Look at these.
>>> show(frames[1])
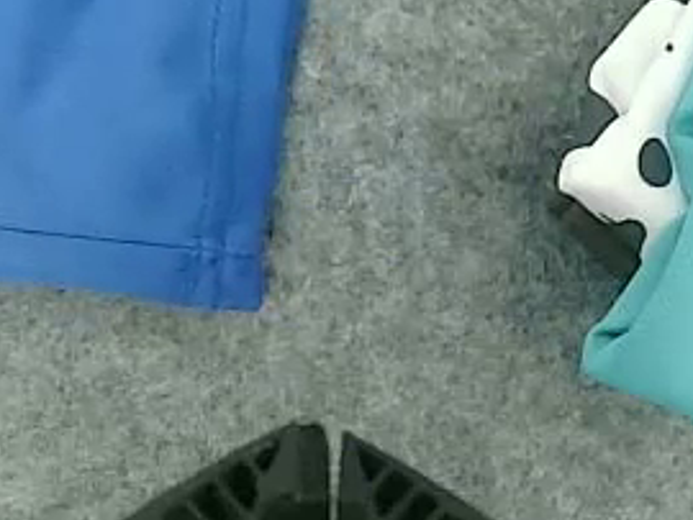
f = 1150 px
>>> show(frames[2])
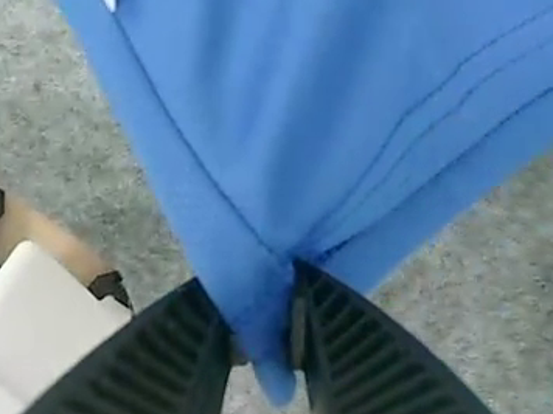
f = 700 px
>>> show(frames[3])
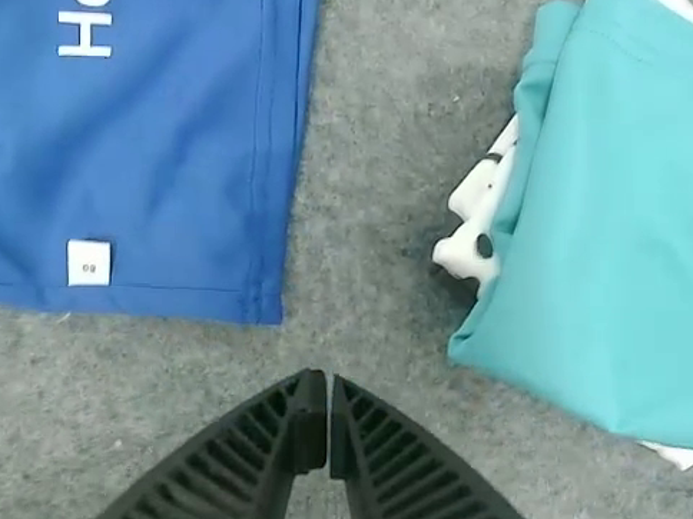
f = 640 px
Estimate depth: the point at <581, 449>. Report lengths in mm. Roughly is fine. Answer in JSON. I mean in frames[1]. {"value_mm": 270}
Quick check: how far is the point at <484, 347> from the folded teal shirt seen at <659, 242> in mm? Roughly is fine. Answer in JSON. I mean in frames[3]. {"value_mm": 80}
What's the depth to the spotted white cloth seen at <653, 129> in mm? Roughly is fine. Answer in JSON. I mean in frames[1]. {"value_mm": 233}
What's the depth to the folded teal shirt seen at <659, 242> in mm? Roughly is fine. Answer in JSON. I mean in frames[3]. {"value_mm": 245}
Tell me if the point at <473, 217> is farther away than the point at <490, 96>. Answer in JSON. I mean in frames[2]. {"value": true}
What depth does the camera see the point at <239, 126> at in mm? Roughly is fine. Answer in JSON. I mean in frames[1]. {"value_mm": 249}
